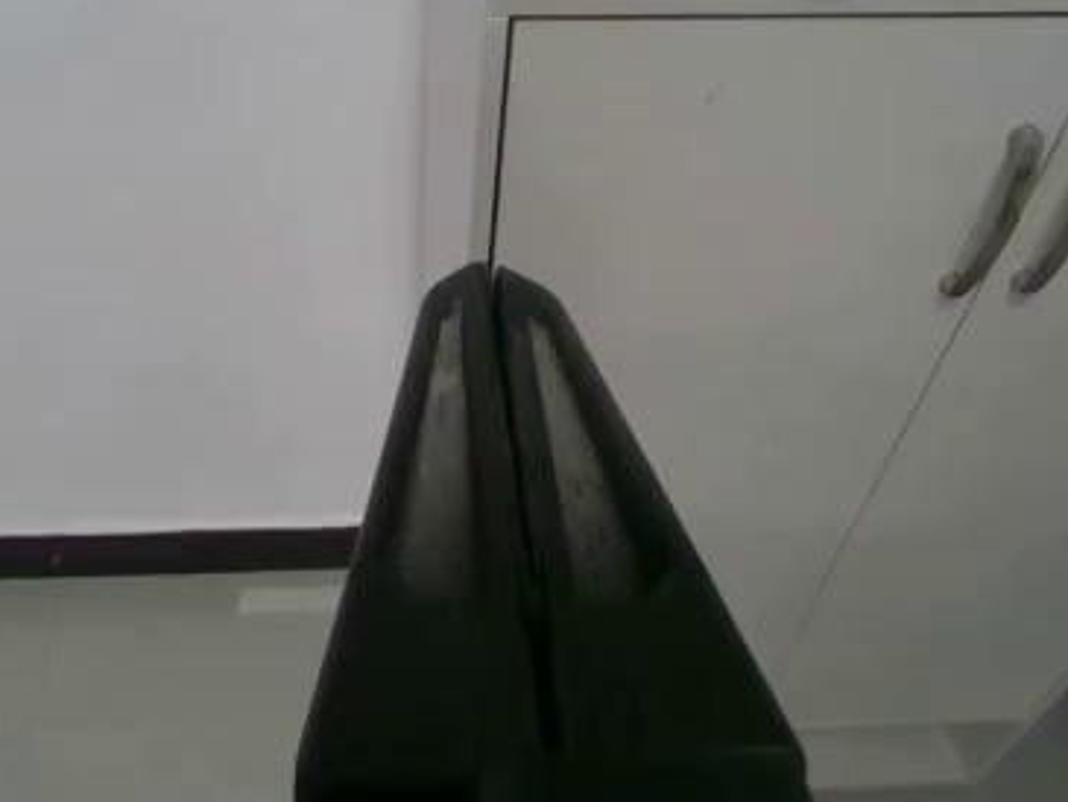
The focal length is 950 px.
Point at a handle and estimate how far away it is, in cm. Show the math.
Location: (1016, 177)
Edges: (958, 296), (1036, 129)
Size in pixels = √((1036 - 958)² + (296 - 129)²) = 184 px
Physical size ≈ 9.1 cm
Distance from the camera = focal length · physical size / size in pixels = 950 · 9.1 / 184 = 47.0 cm
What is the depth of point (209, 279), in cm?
82.6
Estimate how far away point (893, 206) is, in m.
0.457
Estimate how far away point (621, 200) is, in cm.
43.8
